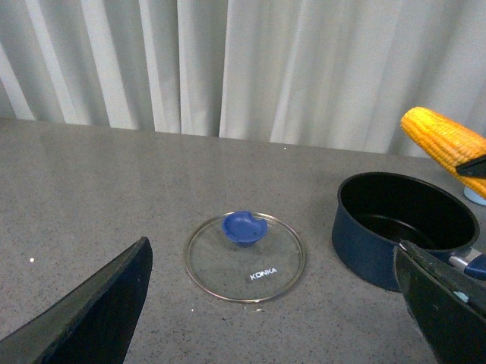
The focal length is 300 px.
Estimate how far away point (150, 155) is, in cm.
69.2
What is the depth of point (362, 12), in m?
0.559
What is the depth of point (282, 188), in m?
0.580
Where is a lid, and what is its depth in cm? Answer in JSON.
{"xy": [245, 257], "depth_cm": 42.3}
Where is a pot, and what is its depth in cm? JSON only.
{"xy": [385, 208], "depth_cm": 48.1}
